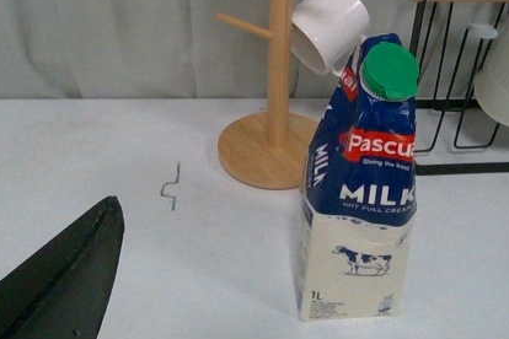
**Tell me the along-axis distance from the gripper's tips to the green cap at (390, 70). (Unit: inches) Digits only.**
6.2

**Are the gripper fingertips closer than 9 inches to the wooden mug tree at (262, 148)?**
no

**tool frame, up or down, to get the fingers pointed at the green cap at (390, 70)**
down

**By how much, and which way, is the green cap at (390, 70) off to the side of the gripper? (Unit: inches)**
right: 2.2

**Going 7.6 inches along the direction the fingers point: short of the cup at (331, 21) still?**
yes

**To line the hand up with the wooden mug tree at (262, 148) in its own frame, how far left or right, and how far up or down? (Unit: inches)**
left: 0.6; down: 9.3

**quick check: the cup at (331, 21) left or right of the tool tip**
right

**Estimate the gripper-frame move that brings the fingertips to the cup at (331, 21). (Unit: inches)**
right: 2.0; down: 3.8; forward: 14.0

